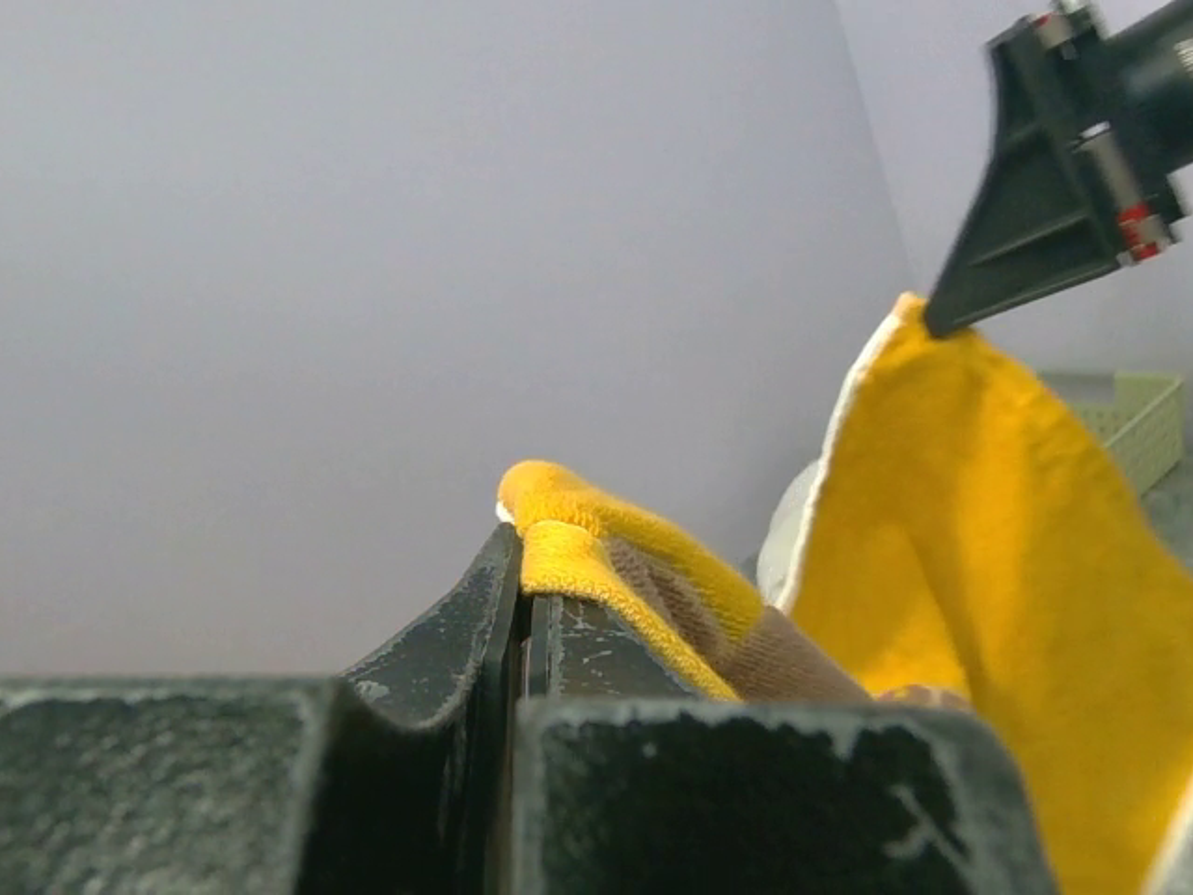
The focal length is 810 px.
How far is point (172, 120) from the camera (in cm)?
61.7
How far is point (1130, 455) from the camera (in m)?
0.70
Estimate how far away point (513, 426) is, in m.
0.77
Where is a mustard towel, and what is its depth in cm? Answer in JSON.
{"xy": [988, 582], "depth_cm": 35.8}
